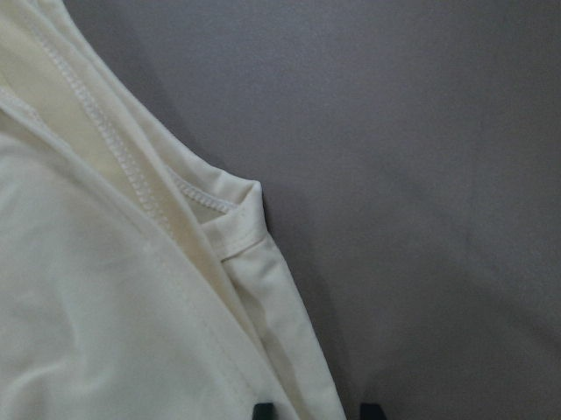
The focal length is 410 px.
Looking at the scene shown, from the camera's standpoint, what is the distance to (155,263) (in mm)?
164

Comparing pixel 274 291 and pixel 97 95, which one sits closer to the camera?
pixel 274 291

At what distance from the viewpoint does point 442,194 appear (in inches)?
6.27

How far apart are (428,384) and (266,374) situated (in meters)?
0.060

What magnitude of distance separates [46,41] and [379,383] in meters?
0.209

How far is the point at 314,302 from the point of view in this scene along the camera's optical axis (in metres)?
0.161

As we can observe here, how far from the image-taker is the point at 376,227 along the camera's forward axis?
0.161m

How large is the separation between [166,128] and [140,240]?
0.051 metres

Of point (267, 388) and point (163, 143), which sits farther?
point (163, 143)

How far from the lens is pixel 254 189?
16.5cm

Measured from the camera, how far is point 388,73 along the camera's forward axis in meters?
0.169

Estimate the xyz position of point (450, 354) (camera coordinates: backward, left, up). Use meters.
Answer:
(-0.151, -0.063, -0.055)

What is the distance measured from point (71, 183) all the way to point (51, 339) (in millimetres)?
65

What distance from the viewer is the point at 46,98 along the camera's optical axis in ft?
0.603

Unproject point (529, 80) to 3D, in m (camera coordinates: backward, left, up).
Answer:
(-0.160, -0.098, 0.051)

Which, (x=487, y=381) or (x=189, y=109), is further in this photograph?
(x=189, y=109)

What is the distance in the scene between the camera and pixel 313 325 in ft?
0.524

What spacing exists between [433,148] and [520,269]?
0.056 metres

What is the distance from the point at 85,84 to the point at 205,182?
7.3 centimetres

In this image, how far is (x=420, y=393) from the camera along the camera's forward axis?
0.494ft

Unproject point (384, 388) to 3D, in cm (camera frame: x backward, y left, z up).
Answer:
(-15.2, -3.9, -6.8)
